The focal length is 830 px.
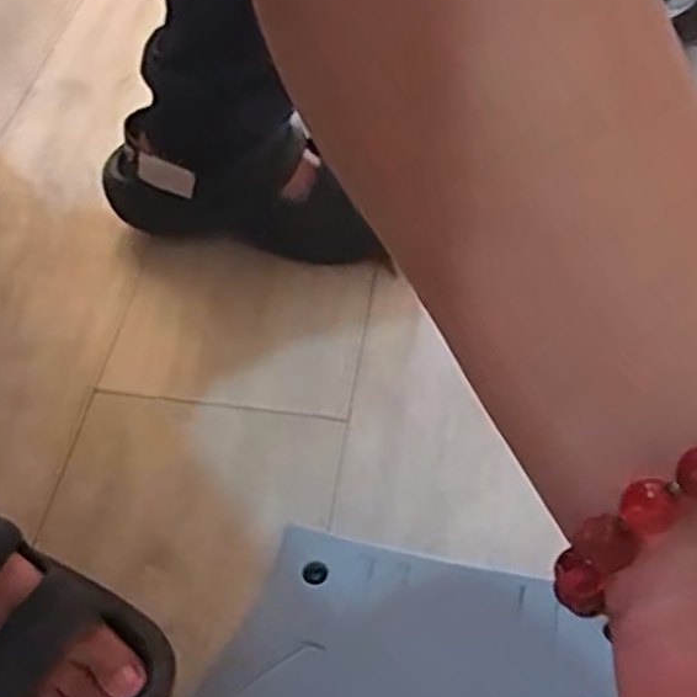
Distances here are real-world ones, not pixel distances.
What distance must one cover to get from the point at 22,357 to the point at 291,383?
223 millimetres

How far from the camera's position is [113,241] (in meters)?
0.756

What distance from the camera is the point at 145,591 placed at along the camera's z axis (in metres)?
0.526

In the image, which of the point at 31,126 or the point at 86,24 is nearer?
the point at 31,126

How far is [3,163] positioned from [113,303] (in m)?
0.230

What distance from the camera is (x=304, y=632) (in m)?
0.487

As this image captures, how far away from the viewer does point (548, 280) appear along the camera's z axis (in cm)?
17.4

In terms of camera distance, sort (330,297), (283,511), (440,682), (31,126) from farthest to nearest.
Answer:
(31,126) > (330,297) > (283,511) > (440,682)

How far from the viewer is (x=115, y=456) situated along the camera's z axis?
0.608m

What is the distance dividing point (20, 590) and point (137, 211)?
14.29 inches

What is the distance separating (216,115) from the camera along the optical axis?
0.652 meters

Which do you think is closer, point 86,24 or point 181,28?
point 181,28

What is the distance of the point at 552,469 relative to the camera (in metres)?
0.177

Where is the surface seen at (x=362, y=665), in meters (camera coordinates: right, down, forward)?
(0.009, 0.189, 0.477)

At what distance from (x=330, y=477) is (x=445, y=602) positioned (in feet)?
0.416

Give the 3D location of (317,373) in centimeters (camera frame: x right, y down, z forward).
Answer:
(-2.5, 2.1, 65.3)

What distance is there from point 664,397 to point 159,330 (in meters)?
0.575

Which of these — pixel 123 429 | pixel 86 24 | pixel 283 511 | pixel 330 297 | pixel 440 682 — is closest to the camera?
pixel 440 682

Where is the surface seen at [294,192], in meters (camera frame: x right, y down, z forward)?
(-0.046, -0.125, 0.716)

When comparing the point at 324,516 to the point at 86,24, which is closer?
the point at 324,516

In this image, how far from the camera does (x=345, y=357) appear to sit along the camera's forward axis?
0.667 metres

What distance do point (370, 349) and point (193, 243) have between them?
0.631 feet

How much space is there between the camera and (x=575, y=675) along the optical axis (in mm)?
468
